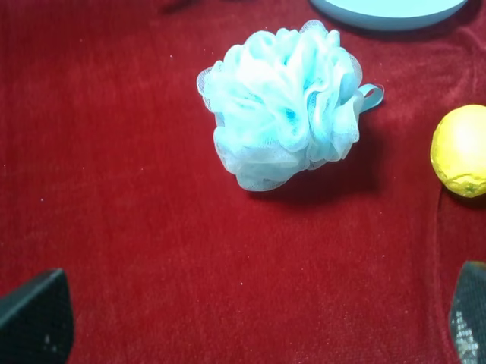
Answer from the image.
Input: I want to know how far the blue bath sponge seen at (286,103) is from the camera.
Output: 33.5cm
Input: What would you say the width of the blue bath sponge seen at (286,103) is?
Output: 12.6cm
